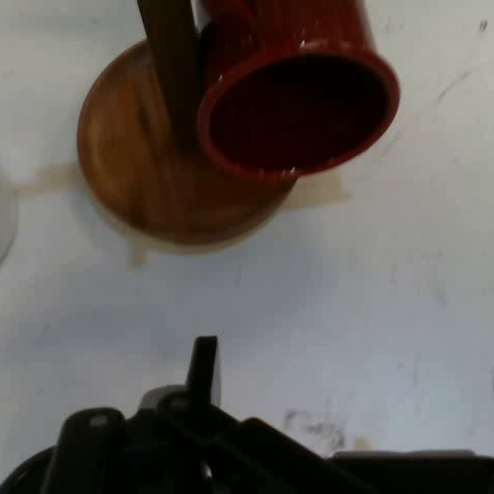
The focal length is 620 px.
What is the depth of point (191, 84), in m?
0.327
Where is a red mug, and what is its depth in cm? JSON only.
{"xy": [301, 97], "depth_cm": 36.5}
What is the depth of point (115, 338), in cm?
36.2
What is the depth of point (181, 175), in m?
0.385
